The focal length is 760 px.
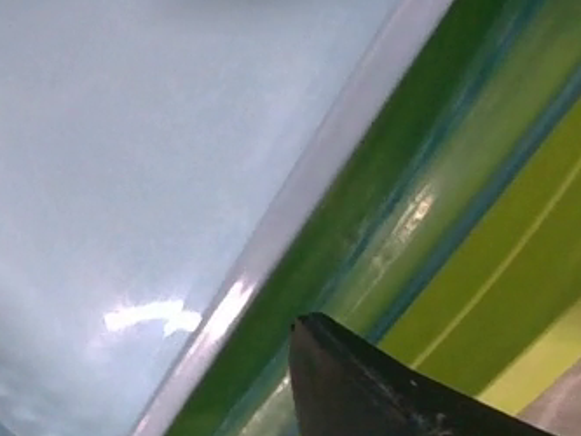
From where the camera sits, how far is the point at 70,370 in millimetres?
269

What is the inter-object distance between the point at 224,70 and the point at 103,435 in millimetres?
148

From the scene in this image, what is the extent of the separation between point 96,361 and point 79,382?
0.014m

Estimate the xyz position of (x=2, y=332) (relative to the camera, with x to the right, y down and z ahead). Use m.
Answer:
(-0.109, 0.044, 0.273)

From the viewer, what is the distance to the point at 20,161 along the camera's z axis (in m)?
0.241

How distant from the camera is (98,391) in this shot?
0.269 metres

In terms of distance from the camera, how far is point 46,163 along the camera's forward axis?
239mm

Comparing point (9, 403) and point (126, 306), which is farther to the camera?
point (9, 403)

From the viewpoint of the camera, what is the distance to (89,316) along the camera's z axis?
0.843 ft

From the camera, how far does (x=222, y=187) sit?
224 millimetres

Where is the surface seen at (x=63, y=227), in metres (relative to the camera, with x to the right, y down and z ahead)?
(-0.076, 0.003, 0.246)

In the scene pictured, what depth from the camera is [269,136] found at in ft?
0.702

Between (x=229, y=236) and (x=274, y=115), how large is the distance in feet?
0.133

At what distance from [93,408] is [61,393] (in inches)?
0.54

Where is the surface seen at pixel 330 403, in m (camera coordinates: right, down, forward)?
(0.006, 0.029, 0.120)

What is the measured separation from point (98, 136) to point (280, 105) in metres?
0.059

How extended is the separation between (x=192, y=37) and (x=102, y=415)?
0.476ft

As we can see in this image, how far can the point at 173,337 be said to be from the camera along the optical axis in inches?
9.82

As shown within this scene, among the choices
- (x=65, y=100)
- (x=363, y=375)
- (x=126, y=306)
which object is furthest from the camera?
(x=126, y=306)

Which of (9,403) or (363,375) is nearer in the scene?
(363,375)

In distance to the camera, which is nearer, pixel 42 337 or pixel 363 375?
pixel 363 375

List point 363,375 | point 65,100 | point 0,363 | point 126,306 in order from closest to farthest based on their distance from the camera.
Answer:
point 363,375 < point 65,100 < point 126,306 < point 0,363

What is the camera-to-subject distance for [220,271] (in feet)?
0.771
